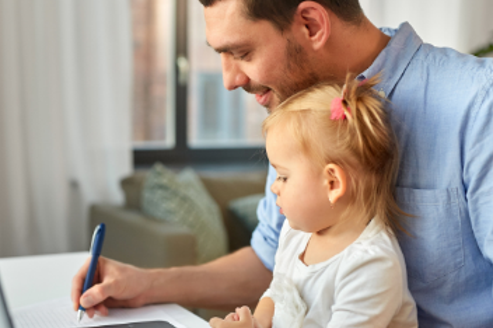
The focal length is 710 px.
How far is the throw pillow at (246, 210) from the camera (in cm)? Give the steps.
Edge pixels: (250, 194), (250, 232)
Actual size ≈ 16.9 cm
Size in the image = 232 − 194 = 38 px
Depth = focal length × actual size ÷ size in the image = 710 × 16.9 ÷ 38 = 315.8 cm
